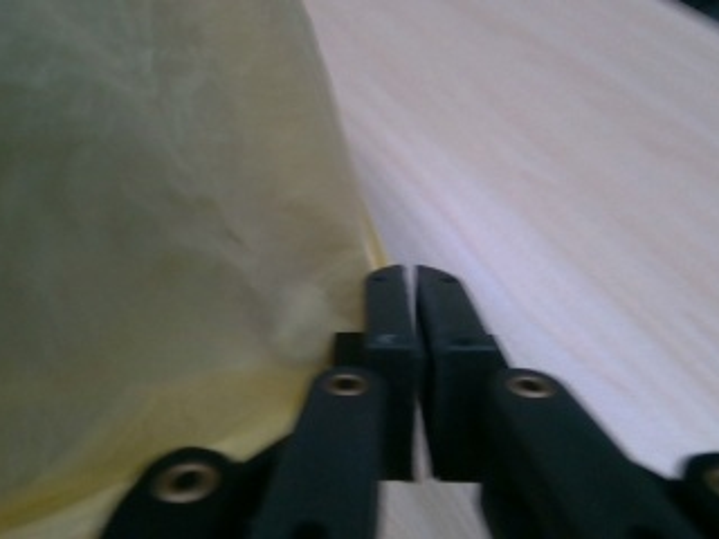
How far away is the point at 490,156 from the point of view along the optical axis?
25.7 centimetres

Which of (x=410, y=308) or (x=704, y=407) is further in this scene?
(x=704, y=407)

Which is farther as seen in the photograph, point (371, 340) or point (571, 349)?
point (571, 349)

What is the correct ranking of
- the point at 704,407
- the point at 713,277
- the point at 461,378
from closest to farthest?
the point at 461,378
the point at 704,407
the point at 713,277

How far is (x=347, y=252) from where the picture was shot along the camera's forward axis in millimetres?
181

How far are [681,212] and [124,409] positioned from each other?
0.263m

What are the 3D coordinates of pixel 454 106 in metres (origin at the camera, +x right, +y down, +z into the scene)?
(0.054, -0.092, 0.276)

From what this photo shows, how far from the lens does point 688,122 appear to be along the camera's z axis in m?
0.264

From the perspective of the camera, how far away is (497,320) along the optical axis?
0.211 meters

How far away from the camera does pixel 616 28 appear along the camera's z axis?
0.306 m

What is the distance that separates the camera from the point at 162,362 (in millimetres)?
189

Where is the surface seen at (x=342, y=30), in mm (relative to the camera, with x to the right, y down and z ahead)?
(-11, -155, 314)

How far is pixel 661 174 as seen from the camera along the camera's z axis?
247mm

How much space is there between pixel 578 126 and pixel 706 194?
71 millimetres

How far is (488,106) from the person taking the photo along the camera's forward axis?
275mm

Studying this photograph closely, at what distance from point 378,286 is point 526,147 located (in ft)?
0.640

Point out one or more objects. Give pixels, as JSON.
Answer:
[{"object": "bag", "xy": [108, 225]}]

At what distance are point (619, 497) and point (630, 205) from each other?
0.735ft
